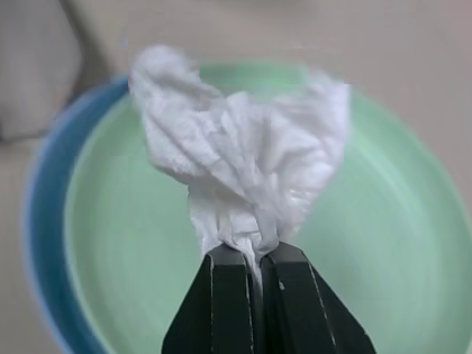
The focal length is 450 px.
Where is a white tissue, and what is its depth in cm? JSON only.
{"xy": [253, 159], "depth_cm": 9.6}
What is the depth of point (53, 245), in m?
0.180
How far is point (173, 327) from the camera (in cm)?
7.0
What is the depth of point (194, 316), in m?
0.071
